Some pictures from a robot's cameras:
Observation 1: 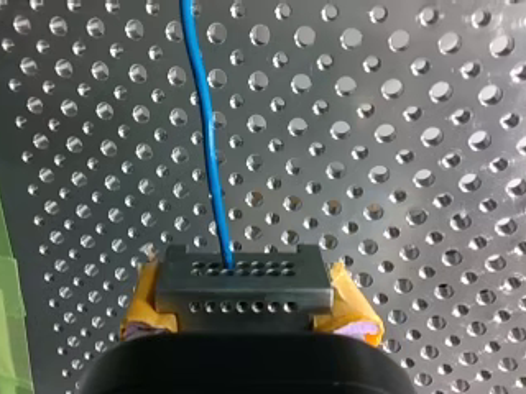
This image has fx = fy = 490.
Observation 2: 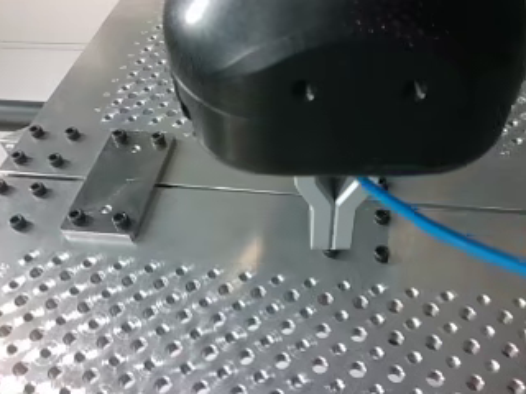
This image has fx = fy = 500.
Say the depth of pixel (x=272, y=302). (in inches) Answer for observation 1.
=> about 4.4 inches
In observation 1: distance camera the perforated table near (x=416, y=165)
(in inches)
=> about 9.3 inches
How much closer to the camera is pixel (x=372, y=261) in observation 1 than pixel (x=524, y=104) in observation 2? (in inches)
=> 5.1 inches
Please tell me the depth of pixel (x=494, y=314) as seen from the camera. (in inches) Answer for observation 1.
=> about 10.3 inches
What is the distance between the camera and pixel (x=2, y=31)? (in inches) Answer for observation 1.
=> about 9.7 inches
